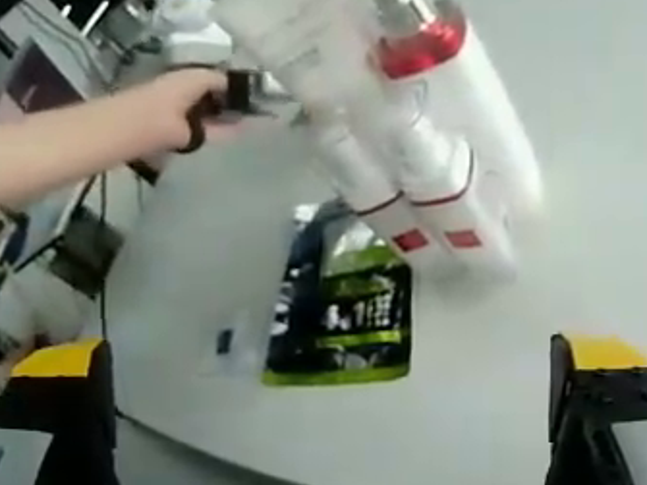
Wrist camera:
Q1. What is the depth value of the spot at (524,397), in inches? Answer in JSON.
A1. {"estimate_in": 6.7}

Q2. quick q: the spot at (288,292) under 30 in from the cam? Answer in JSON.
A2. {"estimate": true}

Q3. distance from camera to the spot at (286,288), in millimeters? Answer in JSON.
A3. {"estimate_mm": 319}

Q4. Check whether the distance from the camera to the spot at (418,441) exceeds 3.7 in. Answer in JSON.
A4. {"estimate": true}

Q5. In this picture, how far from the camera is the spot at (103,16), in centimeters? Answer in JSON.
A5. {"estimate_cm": 371.6}

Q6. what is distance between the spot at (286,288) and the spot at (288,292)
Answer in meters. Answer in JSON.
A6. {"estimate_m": 0.005}

